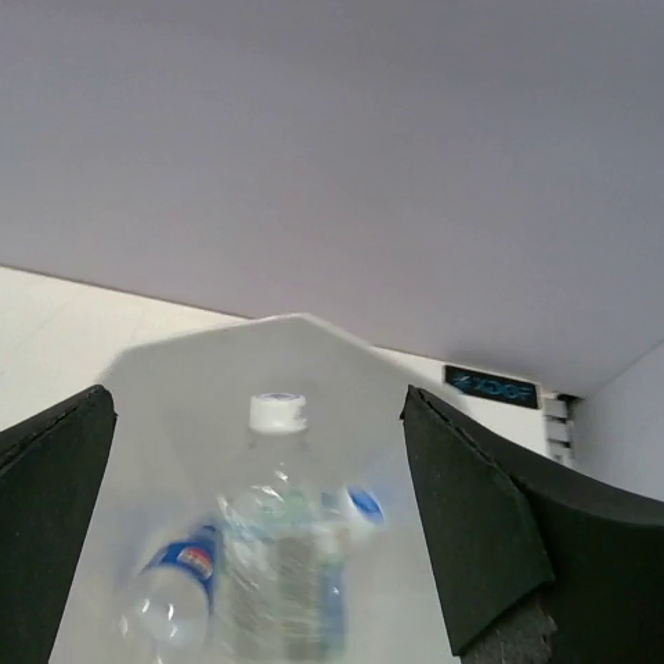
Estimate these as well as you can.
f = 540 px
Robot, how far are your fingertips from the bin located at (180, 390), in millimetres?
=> About 136 mm from the bin.
